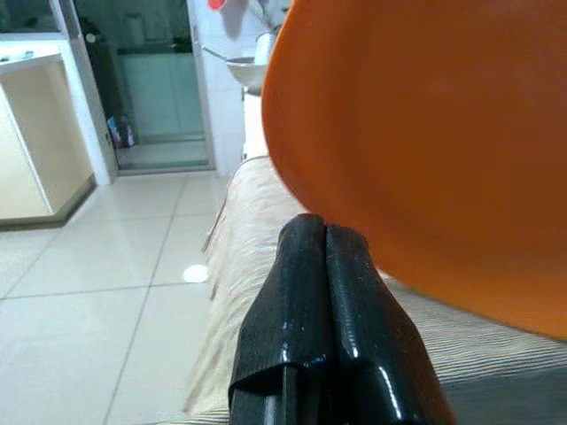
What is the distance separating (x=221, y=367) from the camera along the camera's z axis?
0.638 ft

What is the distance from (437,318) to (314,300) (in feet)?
0.504

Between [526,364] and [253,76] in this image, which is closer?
[526,364]

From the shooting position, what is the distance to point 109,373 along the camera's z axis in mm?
940

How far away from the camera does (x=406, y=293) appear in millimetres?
202

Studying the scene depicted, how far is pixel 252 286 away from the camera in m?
0.219

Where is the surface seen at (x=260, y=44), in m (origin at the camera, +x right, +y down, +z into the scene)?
(-0.050, -0.352, 0.741)

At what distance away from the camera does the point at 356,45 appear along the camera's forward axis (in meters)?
0.165

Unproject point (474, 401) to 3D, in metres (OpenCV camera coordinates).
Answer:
(0.092, 0.091, 0.169)

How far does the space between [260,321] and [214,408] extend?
138 mm

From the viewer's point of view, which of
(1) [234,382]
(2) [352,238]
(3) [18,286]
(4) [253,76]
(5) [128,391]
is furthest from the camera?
(3) [18,286]

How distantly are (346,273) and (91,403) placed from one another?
104.8 cm

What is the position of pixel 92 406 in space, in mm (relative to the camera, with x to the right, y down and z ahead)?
(-469, 479, 868)

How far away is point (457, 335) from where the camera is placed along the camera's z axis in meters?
0.182

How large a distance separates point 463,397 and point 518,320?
54 mm

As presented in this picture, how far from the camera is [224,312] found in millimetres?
217

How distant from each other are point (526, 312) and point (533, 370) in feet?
0.110

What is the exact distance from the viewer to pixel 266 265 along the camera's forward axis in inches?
8.96

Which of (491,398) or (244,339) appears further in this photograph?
(491,398)

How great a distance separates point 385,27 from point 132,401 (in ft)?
3.282

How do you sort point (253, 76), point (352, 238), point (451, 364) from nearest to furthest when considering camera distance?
point (352, 238), point (451, 364), point (253, 76)

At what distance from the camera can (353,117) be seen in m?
0.178
